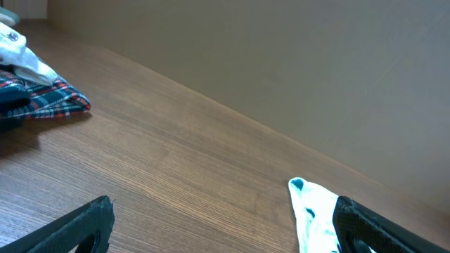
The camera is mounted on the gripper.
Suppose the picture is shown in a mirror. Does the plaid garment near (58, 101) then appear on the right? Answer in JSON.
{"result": "yes"}

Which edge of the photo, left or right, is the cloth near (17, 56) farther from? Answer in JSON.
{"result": "right"}

